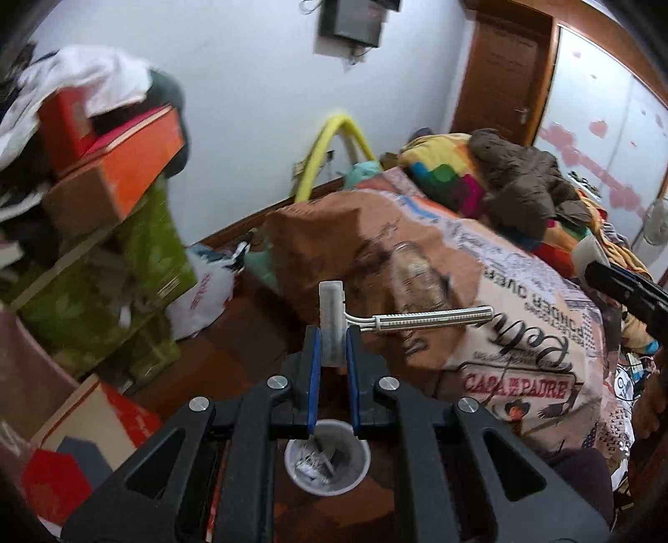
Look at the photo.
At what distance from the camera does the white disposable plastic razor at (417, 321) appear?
approx. 12.9 cm
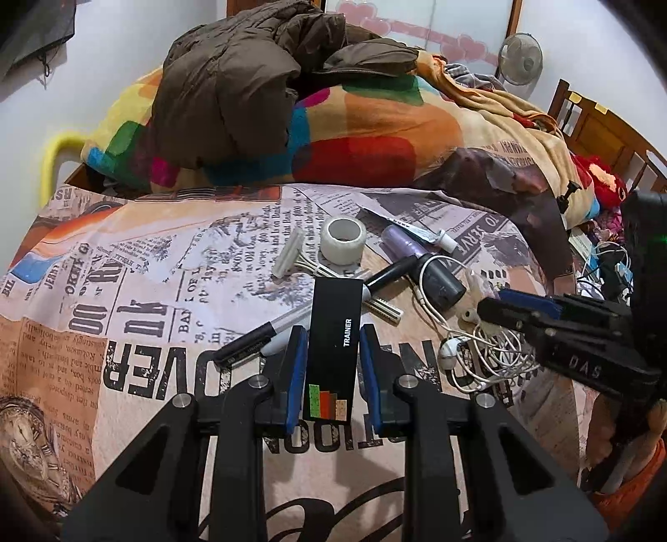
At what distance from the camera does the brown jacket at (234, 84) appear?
approx. 18.6 cm
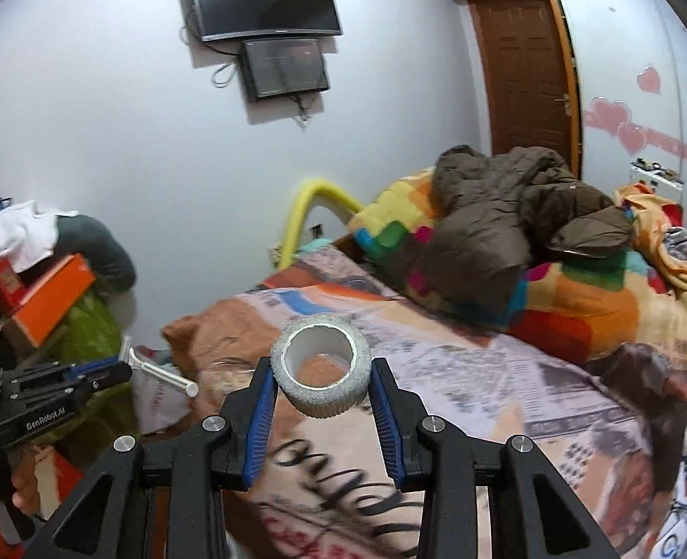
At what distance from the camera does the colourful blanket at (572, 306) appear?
approx. 41.7 cm
